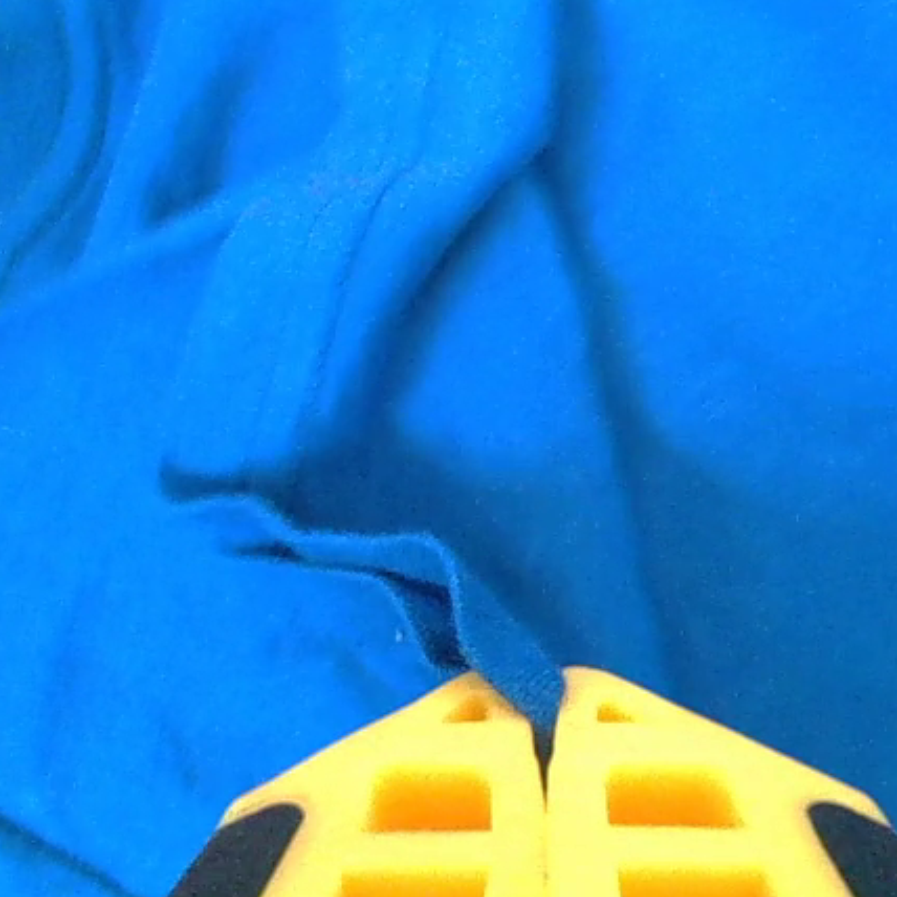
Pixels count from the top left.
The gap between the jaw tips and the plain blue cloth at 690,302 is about 2.6 in.
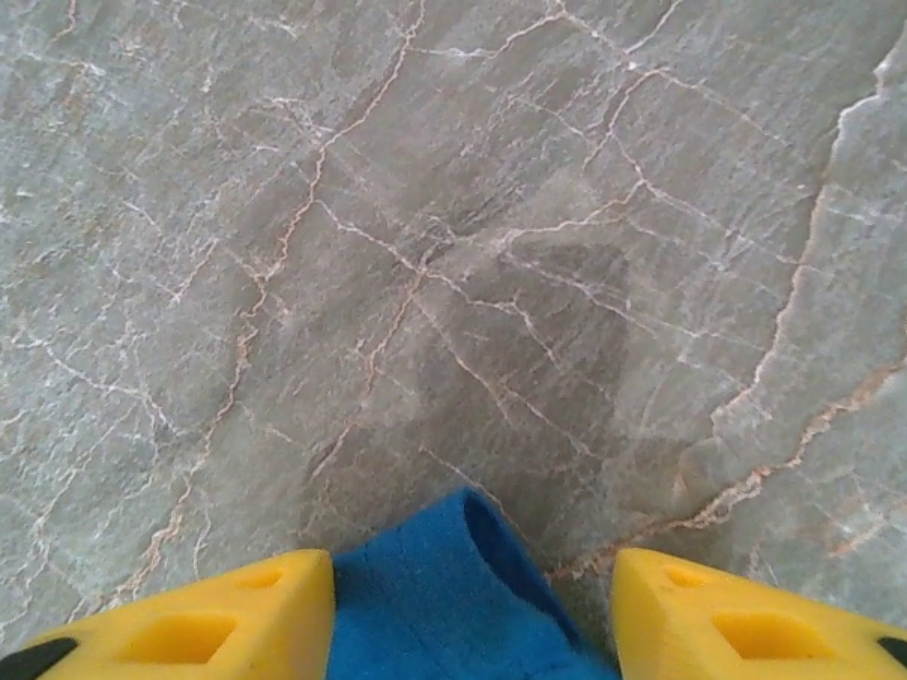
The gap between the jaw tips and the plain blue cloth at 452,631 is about 0.4 in.
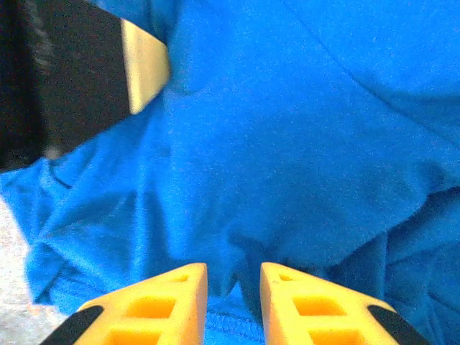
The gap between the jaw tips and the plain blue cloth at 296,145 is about 2.1 in.
